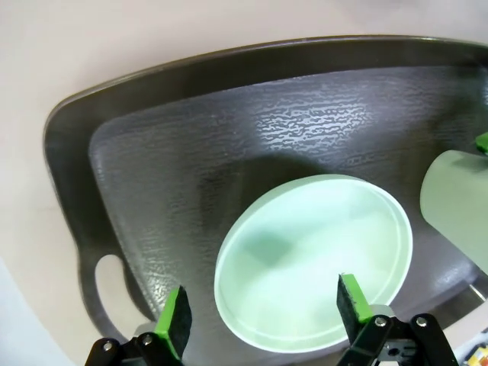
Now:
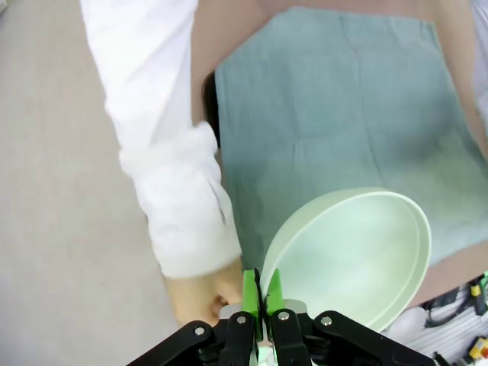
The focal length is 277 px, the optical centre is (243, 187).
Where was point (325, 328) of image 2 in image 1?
on the gripper
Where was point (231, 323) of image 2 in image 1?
on the gripper
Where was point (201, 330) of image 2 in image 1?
on the gripper
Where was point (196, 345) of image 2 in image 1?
on the gripper
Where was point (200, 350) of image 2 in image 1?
on the gripper
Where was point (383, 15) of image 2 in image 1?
out of view
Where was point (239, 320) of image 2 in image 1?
on the gripper
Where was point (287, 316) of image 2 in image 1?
on the gripper
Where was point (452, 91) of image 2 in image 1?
out of view
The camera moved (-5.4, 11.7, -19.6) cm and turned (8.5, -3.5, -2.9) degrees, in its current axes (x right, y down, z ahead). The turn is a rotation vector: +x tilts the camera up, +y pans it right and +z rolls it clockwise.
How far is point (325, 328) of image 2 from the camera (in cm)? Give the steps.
Same point in image 1: it moves with the camera, so can't triangulate
Estimated depth ≈ 9.0 cm
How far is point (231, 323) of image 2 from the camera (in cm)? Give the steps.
Same point in image 1: it moves with the camera, so can't triangulate
Estimated depth ≈ 9.8 cm
